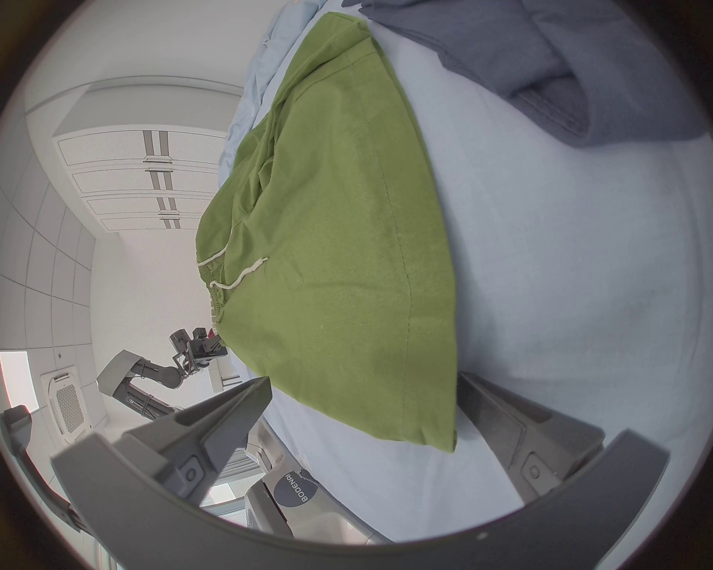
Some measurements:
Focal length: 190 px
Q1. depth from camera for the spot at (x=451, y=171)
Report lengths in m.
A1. 0.06

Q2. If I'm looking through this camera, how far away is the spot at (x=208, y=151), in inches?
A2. 39

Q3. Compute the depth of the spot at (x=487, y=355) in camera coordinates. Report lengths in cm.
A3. 6

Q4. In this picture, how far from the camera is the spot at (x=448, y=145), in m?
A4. 0.06

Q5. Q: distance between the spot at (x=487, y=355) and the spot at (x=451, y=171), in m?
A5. 0.07

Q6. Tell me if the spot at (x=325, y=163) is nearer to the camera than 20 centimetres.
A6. Yes

